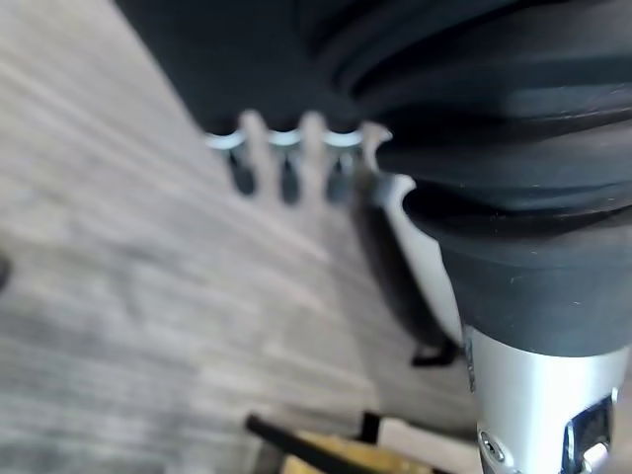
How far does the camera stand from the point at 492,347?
0.300ft

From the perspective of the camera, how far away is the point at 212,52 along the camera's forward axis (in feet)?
0.253

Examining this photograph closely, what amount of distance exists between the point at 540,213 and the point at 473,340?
0.049 meters

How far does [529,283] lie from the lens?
0.234 ft

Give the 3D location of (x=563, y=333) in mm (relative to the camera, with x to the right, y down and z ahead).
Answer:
(59, 19, 76)

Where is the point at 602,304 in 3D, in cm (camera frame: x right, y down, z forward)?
(6.4, 1.1, 7.1)

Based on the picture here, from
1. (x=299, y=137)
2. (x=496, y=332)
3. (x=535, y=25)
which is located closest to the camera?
(x=535, y=25)

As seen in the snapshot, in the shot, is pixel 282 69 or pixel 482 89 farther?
pixel 282 69

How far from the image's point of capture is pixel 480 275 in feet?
0.257

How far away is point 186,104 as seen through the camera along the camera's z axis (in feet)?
0.325

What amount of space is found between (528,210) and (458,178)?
1.6 centimetres

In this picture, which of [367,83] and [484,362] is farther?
[484,362]

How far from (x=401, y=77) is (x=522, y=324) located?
66 millimetres

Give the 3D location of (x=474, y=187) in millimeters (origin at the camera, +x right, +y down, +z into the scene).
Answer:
(30, -13, 61)

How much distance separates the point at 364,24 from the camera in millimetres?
56

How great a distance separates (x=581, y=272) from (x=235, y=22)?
0.092 m

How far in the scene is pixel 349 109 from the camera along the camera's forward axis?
0.307 ft

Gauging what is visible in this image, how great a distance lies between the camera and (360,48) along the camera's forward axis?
0.199ft

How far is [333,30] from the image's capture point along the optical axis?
62 millimetres

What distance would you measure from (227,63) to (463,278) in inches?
3.29

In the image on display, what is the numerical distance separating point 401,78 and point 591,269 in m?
0.056

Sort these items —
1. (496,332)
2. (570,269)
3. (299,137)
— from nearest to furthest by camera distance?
(570,269), (496,332), (299,137)

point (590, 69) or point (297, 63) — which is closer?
point (590, 69)
